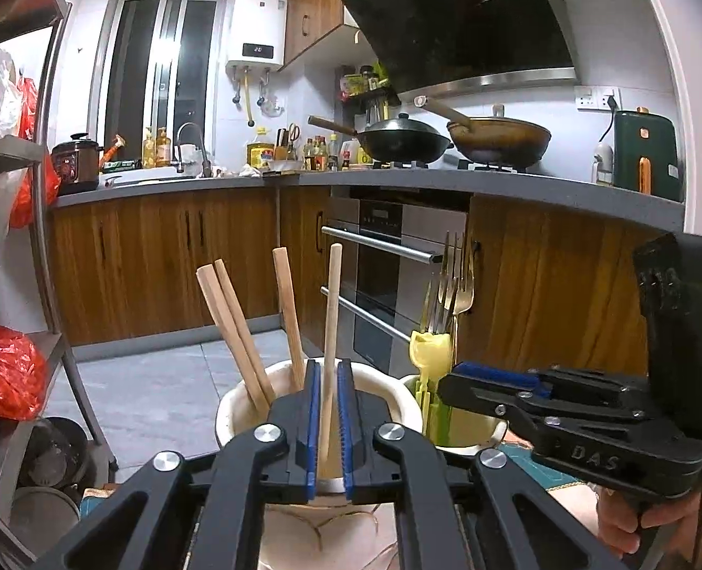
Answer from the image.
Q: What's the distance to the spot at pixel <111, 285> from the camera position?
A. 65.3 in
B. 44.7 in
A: B. 44.7 in
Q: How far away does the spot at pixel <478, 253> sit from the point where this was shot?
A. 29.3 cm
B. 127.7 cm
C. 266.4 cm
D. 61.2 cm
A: D. 61.2 cm
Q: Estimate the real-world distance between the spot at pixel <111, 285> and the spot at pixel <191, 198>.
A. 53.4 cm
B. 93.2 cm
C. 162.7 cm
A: A. 53.4 cm
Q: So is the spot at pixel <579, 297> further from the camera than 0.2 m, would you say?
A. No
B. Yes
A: B. Yes
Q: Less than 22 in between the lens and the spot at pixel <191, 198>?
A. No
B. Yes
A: A. No
